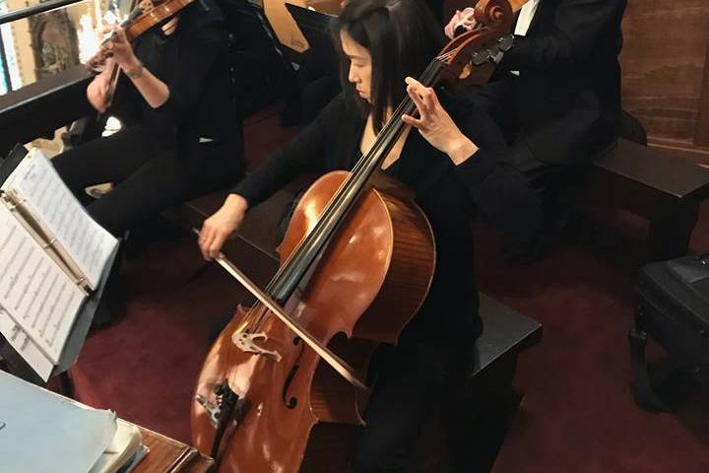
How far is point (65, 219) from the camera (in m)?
1.357
